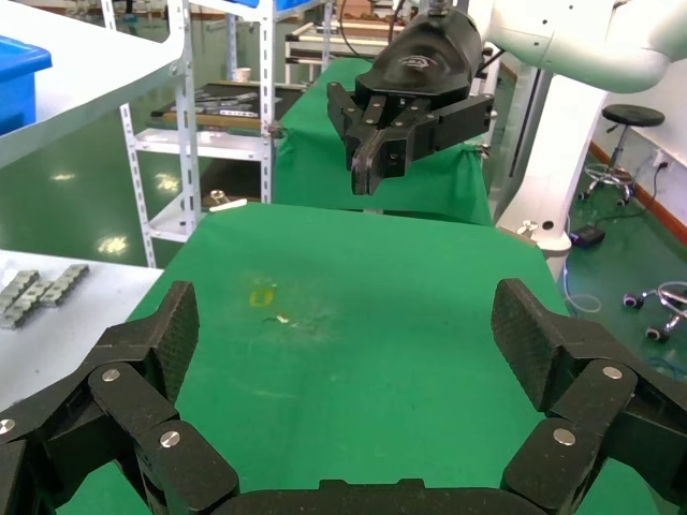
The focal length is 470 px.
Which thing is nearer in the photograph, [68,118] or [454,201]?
[68,118]

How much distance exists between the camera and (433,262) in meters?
0.766

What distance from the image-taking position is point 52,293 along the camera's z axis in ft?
2.511

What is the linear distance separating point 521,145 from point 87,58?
5.234 ft

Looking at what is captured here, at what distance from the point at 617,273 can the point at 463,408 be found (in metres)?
2.330

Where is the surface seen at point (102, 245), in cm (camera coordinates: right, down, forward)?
(-118.4, -6.0, 221.3)

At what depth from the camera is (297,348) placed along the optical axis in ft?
1.879

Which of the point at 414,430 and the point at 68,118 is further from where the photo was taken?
the point at 414,430

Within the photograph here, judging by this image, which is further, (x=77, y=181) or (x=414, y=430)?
(x=77, y=181)

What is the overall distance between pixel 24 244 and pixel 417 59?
243.1 cm

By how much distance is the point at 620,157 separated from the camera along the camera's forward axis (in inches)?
135.11

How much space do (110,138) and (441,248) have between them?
3.301 m

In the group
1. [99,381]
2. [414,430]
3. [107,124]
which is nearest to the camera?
[99,381]

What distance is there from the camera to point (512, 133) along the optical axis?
187.2 cm

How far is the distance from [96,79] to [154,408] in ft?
1.723

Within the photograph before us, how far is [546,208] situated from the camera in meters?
1.896

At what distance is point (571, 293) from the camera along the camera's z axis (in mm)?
2282

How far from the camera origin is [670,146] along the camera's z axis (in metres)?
2.971

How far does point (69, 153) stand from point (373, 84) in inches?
133.64

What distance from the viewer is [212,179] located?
254.0 centimetres

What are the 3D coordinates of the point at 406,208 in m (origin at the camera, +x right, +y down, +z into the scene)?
(0.184, -0.144, 1.405)

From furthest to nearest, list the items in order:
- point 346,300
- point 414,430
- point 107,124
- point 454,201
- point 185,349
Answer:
point 107,124
point 454,201
point 346,300
point 414,430
point 185,349

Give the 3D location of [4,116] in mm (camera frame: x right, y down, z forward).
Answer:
(-274, -114, 359)
